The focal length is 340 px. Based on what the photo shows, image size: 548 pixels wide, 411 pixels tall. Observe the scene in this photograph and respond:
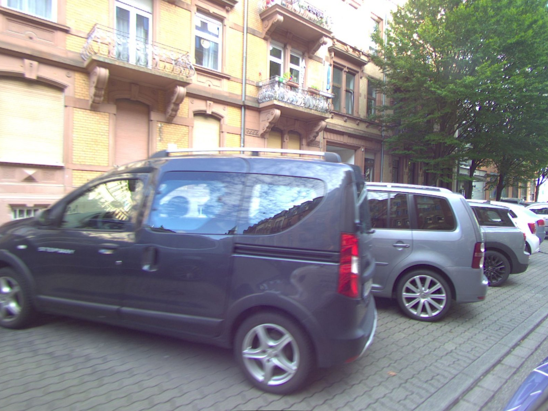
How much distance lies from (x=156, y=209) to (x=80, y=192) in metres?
0.90

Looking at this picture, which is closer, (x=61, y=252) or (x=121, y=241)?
(x=121, y=241)

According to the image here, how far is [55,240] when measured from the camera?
3.22 m

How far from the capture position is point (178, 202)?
2987 millimetres

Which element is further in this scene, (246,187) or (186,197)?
(186,197)

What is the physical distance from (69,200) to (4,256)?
0.82 metres

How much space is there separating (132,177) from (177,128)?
9.33m

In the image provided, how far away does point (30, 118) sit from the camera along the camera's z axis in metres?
9.29

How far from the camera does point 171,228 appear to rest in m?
2.88

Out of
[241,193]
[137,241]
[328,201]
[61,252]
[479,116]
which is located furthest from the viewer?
[479,116]

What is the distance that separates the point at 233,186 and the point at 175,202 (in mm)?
800

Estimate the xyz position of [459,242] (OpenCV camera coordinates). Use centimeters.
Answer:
(224, 43, 412)

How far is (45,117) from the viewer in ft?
31.2

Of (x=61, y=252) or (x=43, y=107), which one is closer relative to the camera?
(x=61, y=252)

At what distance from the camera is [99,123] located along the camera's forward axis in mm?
10228

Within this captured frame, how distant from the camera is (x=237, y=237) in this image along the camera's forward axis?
14.0 feet

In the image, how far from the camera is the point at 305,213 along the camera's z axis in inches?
96.8

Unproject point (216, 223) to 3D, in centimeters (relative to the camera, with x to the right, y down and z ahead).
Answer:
(-46, 14, 276)

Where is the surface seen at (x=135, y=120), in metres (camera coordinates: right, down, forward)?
(-4.56, -2.71, 11.13)

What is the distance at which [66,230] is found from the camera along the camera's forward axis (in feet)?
10.6

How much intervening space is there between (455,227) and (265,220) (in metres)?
2.31

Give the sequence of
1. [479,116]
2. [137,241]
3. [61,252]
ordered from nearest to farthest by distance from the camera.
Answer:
[137,241] → [61,252] → [479,116]

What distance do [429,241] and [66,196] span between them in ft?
13.4
